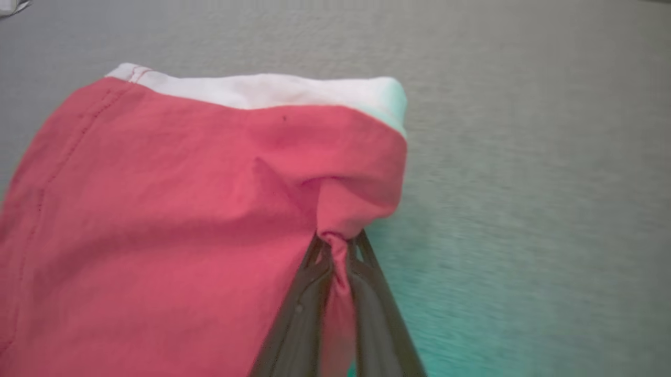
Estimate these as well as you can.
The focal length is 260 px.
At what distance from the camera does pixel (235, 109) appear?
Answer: 15.0 centimetres
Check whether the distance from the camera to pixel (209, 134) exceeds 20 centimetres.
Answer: no
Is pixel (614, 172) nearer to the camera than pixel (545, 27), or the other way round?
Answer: pixel (614, 172)
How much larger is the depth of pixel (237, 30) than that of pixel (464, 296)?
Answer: 8.0 centimetres
